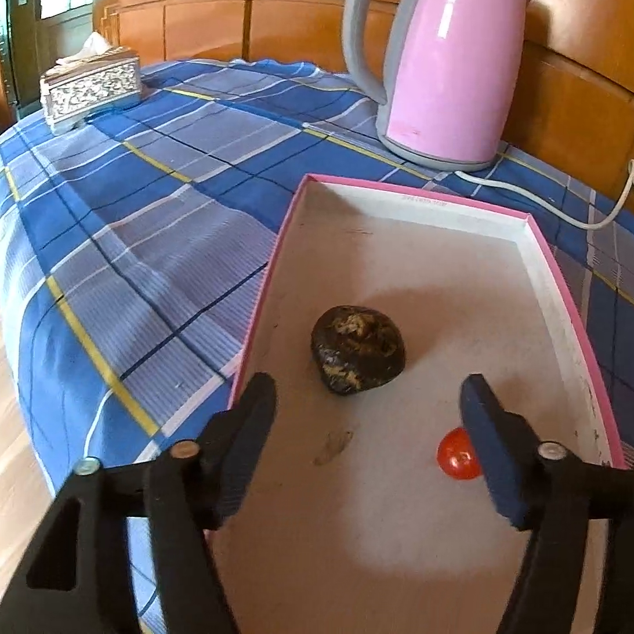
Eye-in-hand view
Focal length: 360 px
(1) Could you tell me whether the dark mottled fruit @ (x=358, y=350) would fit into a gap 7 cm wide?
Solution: yes
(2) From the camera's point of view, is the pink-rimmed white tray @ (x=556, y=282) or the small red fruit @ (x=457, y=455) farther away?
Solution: the pink-rimmed white tray
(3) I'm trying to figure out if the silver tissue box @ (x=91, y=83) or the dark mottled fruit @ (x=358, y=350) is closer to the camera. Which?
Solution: the dark mottled fruit
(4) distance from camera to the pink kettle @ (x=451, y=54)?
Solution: 28.0 cm
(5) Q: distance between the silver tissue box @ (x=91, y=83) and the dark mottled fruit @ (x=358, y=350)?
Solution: 55.9 cm
